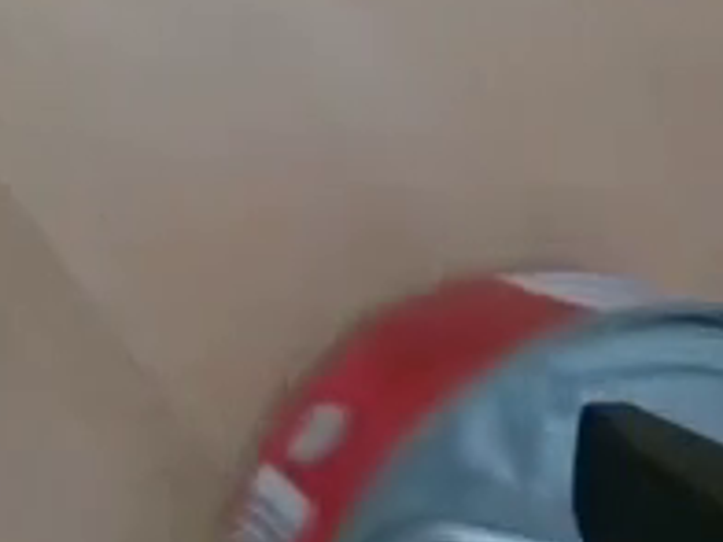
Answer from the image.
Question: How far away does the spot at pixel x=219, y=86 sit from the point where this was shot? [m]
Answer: Roughly 0.143 m from the viewpoint.

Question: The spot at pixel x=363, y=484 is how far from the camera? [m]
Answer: The spot at pixel x=363, y=484 sits about 0.128 m away.

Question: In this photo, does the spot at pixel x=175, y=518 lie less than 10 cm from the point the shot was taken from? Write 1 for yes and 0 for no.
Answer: 0

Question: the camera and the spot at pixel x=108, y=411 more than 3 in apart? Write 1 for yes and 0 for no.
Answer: 1

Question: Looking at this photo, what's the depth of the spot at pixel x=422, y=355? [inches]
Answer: The spot at pixel x=422, y=355 sits about 5.5 in away.

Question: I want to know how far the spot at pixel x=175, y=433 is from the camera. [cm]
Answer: 14.6 cm or so.

